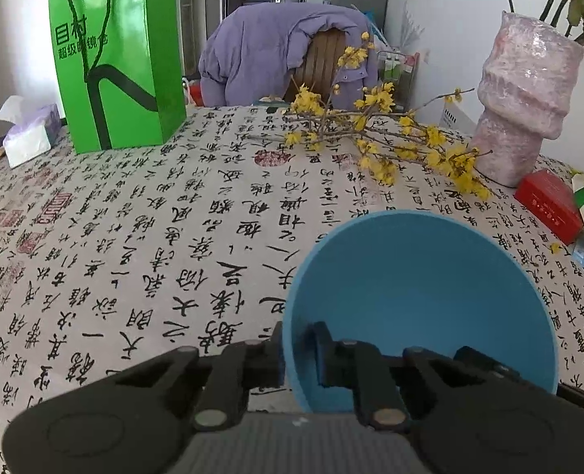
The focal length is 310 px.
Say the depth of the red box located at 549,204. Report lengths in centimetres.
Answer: 29.5 centimetres
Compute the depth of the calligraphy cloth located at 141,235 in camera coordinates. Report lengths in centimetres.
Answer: 26.9 centimetres
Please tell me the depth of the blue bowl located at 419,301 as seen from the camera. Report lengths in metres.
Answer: 0.190 metres
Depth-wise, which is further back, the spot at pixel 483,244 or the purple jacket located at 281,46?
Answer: The purple jacket located at 281,46
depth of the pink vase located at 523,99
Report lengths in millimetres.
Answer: 273 millimetres
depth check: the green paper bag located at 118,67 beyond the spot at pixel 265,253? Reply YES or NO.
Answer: YES
